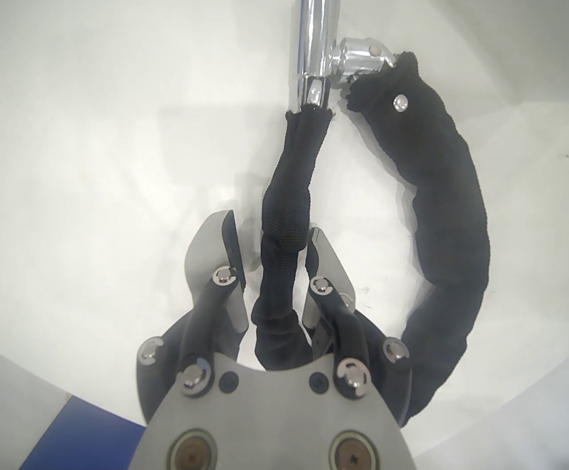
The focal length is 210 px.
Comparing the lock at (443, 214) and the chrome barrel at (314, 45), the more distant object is the lock.
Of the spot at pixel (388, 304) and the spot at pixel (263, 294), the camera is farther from the spot at pixel (388, 304).
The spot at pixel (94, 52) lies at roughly 3.8in from the camera.
